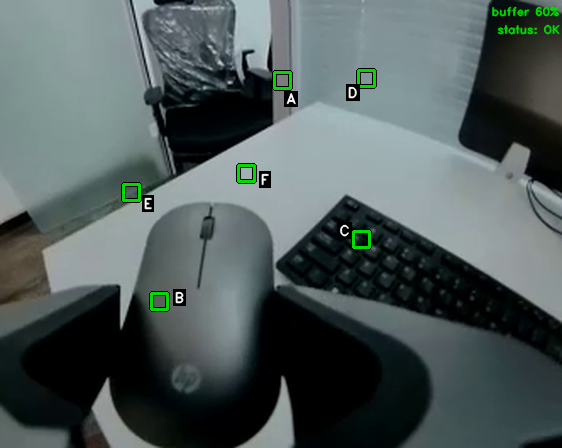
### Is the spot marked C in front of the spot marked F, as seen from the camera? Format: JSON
{"value": true}

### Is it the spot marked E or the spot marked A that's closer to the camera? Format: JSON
{"value": "spot marked A"}

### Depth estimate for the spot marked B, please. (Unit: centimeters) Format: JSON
{"value_cm": 8.7}

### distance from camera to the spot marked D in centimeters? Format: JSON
{"value_cm": 47.5}

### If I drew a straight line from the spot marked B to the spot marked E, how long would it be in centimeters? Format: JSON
{"value_cm": 159.2}

